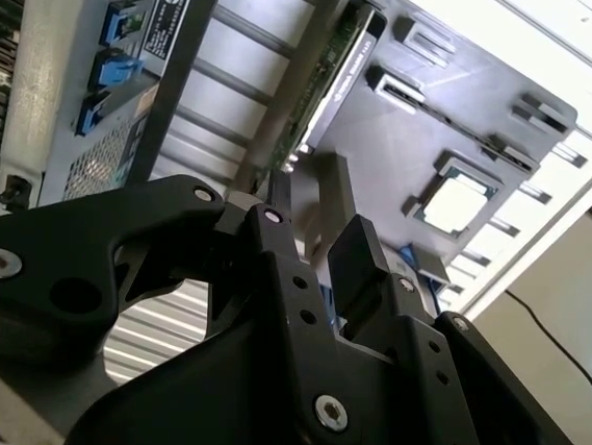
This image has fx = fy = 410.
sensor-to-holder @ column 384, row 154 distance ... 13.1 inches
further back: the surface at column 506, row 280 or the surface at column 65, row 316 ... the surface at column 506, row 280
